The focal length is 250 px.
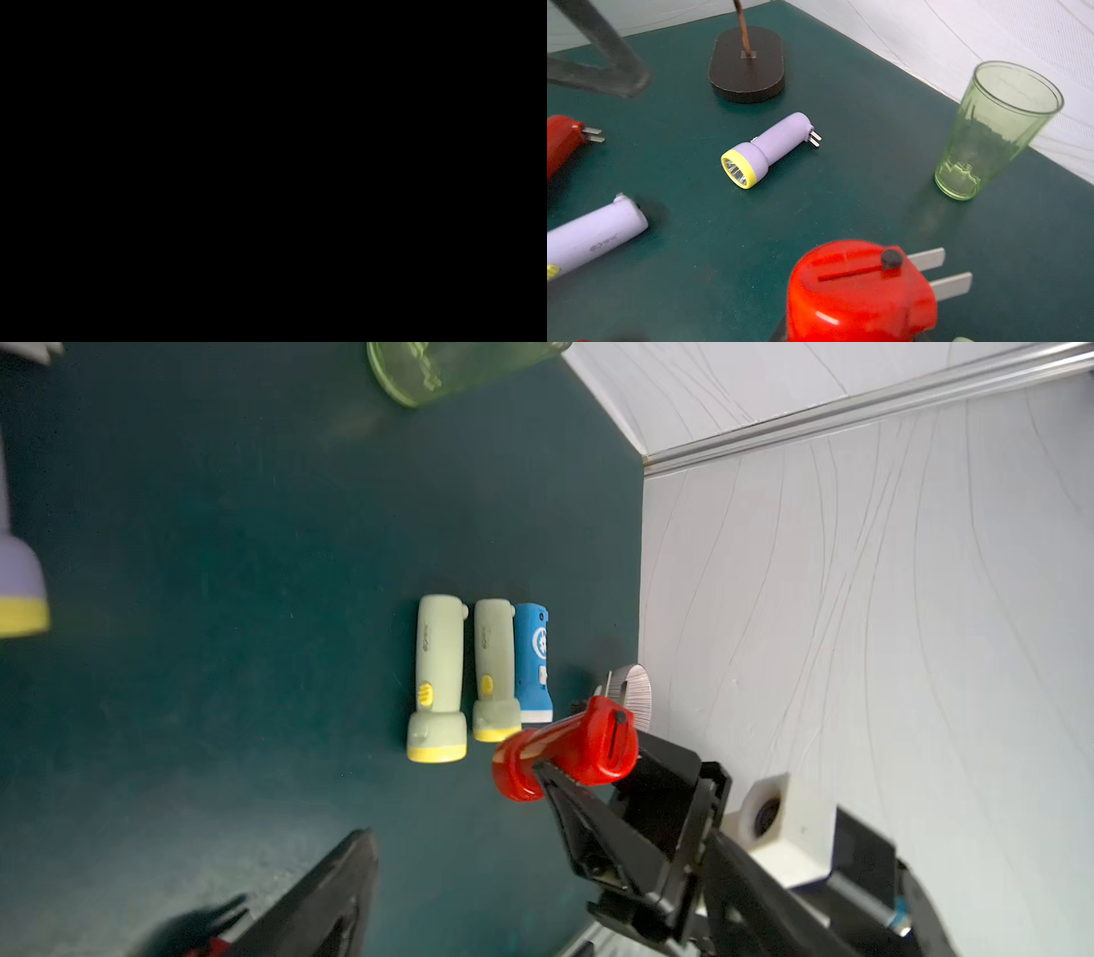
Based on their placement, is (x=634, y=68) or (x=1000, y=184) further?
(x=1000, y=184)

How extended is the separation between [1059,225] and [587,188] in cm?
59.0

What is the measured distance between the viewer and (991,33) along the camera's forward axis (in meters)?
0.39

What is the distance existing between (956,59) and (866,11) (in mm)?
210

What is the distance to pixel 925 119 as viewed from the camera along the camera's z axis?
430 millimetres

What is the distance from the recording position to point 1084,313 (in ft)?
0.78

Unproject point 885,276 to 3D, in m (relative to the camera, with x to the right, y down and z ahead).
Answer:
(0.019, 0.029, 0.071)

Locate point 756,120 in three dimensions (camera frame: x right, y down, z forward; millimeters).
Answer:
(-97, -71, 401)

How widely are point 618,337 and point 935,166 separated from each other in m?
0.40

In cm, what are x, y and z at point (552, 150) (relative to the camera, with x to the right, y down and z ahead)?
(-30.3, -2.1, 31.3)

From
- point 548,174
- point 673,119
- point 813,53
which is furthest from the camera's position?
point 813,53

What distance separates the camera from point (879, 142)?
0.39 m

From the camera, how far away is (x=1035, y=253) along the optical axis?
28.1 centimetres

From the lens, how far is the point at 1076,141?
35.5cm

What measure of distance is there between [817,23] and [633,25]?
391mm

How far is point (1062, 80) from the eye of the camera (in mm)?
344

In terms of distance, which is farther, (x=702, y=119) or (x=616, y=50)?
(x=702, y=119)

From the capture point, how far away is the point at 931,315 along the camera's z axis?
0.07 m

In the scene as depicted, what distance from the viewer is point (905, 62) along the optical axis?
51.4 centimetres

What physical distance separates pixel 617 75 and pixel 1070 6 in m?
0.48

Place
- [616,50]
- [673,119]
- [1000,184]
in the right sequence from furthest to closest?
[673,119] → [1000,184] → [616,50]

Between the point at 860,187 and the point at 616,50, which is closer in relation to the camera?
the point at 616,50

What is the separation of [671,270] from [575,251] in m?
0.08
